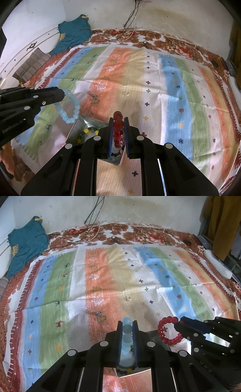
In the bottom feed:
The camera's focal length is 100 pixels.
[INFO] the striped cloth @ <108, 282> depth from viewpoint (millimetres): 427
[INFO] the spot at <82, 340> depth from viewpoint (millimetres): 263
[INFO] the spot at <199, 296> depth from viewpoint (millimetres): 417
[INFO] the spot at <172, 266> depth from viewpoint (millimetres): 555
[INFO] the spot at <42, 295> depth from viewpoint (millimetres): 351
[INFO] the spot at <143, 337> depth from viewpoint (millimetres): 87
